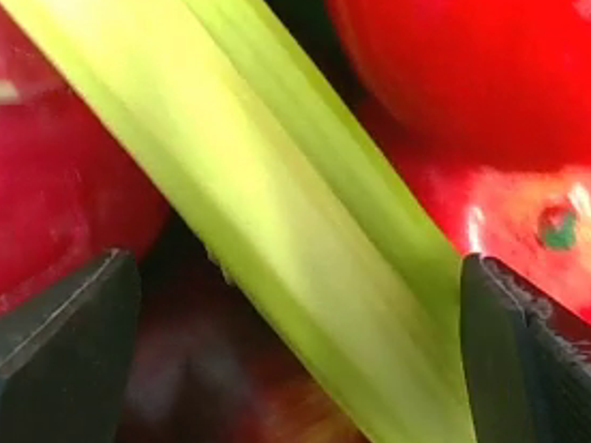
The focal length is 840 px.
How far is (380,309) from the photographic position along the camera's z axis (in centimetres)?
13.6

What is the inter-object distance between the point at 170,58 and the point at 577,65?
0.064m

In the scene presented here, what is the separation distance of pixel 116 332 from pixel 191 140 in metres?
0.033

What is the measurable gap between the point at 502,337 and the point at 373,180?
0.036 metres

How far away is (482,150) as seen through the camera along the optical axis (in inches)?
6.15

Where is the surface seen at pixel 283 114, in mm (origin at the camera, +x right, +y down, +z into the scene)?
(-2, -17, 132)

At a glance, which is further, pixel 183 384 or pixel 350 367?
pixel 183 384

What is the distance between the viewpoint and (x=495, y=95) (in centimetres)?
14.1

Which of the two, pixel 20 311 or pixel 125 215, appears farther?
pixel 125 215

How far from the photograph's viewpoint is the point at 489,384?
0.405 feet

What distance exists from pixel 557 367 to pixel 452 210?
84 millimetres

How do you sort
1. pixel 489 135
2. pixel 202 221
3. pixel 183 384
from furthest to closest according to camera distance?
pixel 183 384, pixel 489 135, pixel 202 221

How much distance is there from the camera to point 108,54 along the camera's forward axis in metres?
0.122

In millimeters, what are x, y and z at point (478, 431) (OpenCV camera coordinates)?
(28, 32, 131)

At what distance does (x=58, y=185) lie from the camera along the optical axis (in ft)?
0.511

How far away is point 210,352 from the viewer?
6.84 inches

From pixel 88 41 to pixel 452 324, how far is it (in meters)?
0.075

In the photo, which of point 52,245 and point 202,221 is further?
point 52,245

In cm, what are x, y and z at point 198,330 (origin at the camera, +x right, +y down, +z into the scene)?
(-2.0, 2.2, 17.5)

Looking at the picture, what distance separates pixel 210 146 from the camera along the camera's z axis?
0.126m

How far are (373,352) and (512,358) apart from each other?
0.108 ft

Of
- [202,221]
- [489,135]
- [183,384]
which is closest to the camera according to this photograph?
[202,221]

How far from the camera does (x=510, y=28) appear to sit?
13.2 cm
